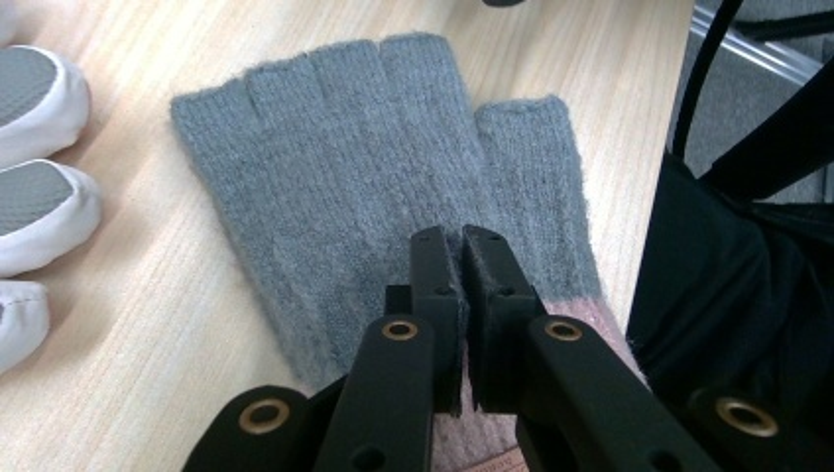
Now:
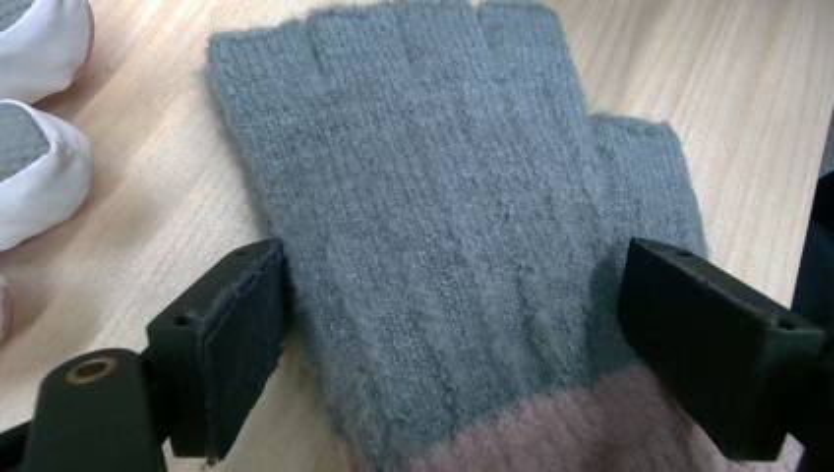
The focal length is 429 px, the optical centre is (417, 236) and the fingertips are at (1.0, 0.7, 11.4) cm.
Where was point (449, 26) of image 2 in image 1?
[354, 64]
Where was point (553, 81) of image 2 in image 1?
[439, 91]
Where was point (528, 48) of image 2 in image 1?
[418, 69]
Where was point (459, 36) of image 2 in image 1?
[361, 71]
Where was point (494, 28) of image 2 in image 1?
[391, 59]
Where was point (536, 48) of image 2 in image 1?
[424, 68]
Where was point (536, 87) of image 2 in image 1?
[425, 98]
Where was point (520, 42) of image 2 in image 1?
[411, 66]
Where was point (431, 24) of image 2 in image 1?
[340, 65]
